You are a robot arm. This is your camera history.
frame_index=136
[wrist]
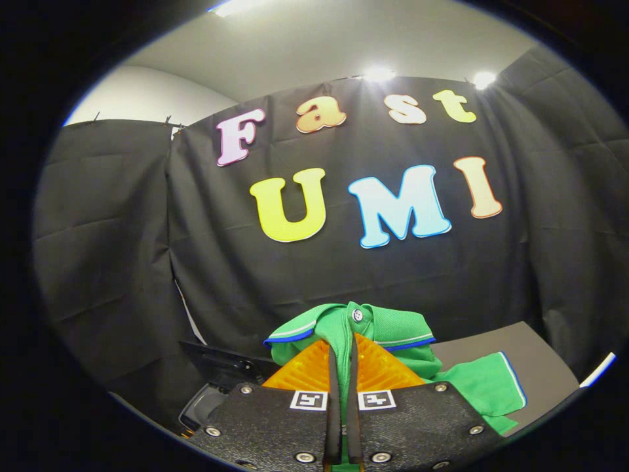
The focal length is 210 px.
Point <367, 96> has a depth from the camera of 798 mm.
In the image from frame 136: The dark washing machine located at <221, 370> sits 393 mm from the camera.
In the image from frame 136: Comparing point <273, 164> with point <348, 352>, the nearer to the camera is point <348, 352>.
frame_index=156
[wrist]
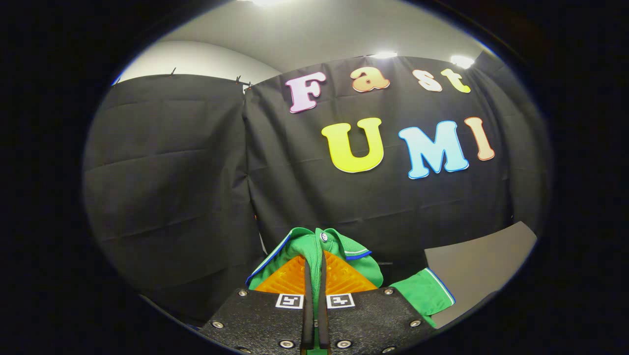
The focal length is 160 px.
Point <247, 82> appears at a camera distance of 1096 mm.
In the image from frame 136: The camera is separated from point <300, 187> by 872 mm.
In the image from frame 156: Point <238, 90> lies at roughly 893 mm from the camera.
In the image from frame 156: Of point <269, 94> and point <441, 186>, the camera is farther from point <269, 94>.
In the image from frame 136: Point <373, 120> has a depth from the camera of 793 mm.
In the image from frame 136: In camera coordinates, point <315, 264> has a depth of 835 mm.
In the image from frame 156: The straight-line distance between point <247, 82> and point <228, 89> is 421 mm.
